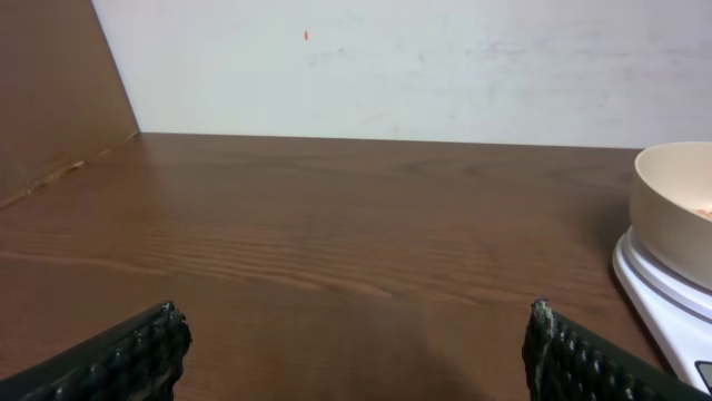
Question: How close are the fingertips to the bowl at pixel x=675, y=212, distance-wise, in inches? Answer in JSON.
Answer: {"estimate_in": 10.5}

